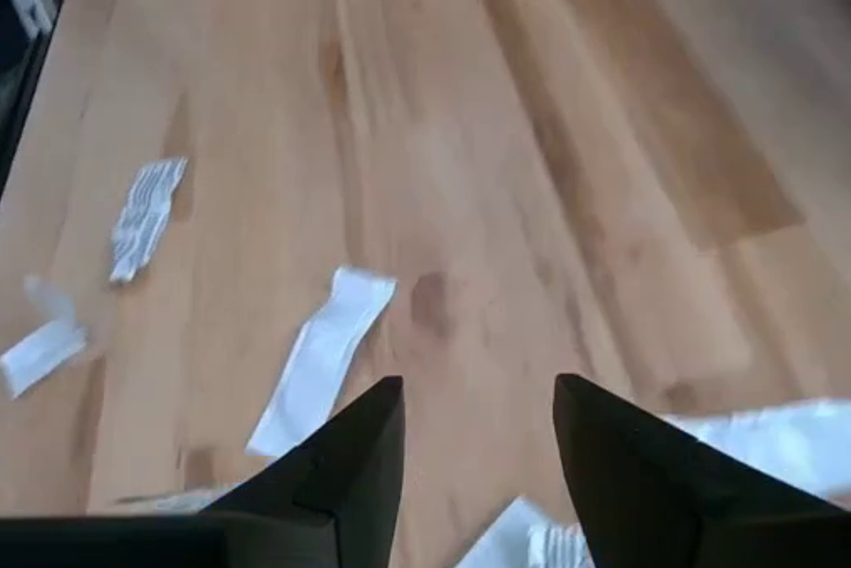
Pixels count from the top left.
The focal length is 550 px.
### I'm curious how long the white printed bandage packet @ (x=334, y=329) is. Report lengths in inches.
about 3.4 in

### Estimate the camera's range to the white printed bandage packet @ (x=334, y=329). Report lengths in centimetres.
about 23.3 cm

